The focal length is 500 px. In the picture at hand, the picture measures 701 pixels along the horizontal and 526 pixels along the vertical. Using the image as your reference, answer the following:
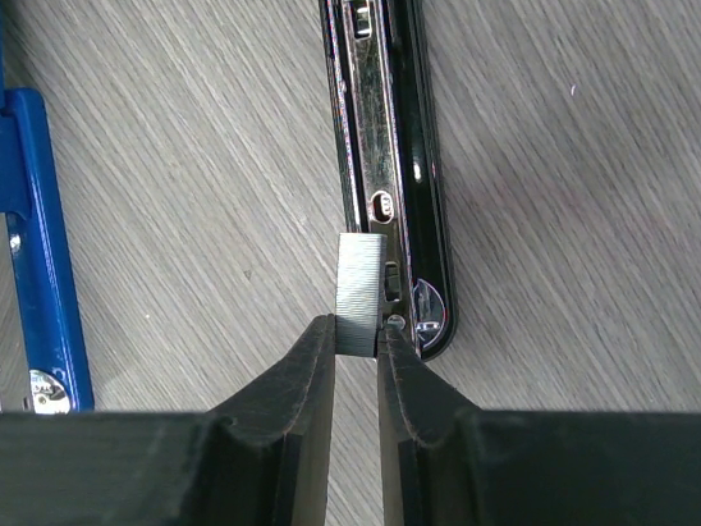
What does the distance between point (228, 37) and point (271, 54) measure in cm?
1.7

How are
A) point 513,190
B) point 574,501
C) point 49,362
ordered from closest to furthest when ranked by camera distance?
1. point 574,501
2. point 513,190
3. point 49,362

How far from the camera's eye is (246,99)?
7.24 inches

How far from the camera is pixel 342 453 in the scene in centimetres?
20.8

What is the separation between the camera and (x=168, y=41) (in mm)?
186

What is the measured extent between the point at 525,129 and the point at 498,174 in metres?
0.017

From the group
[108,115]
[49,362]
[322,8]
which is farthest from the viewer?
[49,362]

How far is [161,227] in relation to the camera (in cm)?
20.4

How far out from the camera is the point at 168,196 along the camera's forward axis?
20.0cm

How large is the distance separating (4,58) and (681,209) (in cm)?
25.7

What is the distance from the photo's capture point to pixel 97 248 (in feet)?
0.699

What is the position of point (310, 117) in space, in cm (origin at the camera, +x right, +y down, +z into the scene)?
(-1.4, -5.2, 18.0)

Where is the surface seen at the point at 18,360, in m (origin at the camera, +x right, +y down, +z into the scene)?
(-0.135, 0.039, 0.205)

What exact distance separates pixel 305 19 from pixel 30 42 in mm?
113

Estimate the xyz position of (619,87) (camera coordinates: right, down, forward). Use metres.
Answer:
(0.085, -0.055, 0.156)

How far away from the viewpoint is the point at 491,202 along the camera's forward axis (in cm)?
17.2

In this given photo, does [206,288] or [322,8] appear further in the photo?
[206,288]

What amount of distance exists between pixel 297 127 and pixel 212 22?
4.8 cm

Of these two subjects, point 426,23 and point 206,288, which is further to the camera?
point 206,288

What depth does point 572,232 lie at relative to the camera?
0.552 ft

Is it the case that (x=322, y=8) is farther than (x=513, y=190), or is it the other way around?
(x=513, y=190)

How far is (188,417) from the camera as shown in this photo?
3.8 centimetres

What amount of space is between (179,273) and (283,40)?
99 mm
